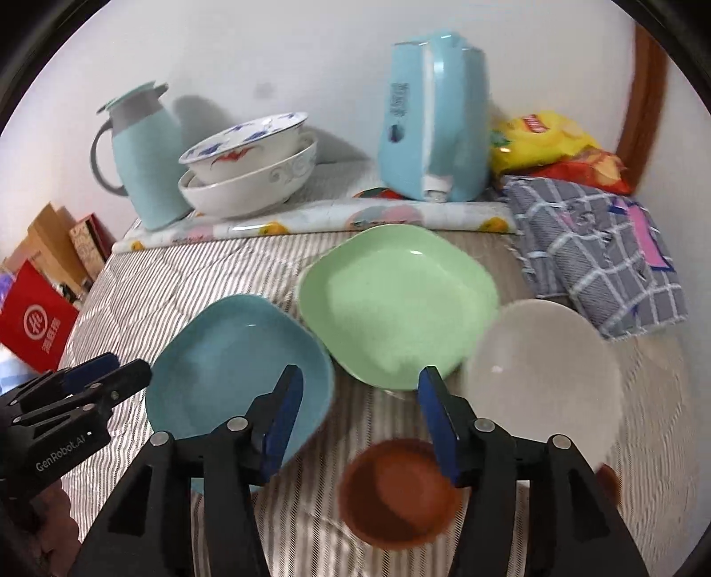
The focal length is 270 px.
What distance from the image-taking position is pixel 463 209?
26.5cm

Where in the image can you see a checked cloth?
(600, 249)

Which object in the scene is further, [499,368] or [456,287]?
[456,287]

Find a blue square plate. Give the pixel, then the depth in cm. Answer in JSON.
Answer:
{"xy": [236, 369], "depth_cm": 19.6}

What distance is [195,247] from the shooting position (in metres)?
0.307

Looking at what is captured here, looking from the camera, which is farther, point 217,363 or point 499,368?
point 217,363

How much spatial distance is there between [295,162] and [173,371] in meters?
0.243

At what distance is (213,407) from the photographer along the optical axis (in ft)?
0.591

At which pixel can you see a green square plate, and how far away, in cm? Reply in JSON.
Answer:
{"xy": [396, 302], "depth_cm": 23.6}

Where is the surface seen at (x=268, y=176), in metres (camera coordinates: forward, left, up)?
(0.253, 0.097, 0.132)

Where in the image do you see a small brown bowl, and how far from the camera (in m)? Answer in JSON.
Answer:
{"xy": [400, 493], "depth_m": 0.143}

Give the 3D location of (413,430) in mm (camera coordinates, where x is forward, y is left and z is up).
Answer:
(172, -36, -88)

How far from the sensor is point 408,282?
247mm

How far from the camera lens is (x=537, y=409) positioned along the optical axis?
160mm

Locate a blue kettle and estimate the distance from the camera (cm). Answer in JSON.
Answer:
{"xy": [436, 120], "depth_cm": 18.3}

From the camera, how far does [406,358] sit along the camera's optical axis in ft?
0.671

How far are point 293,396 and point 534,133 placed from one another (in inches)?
16.31

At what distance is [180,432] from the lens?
0.521 feet

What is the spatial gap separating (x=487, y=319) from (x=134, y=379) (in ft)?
0.819

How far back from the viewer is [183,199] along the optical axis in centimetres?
34.1

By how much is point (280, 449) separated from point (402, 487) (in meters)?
0.113

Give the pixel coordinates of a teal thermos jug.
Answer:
(142,151)
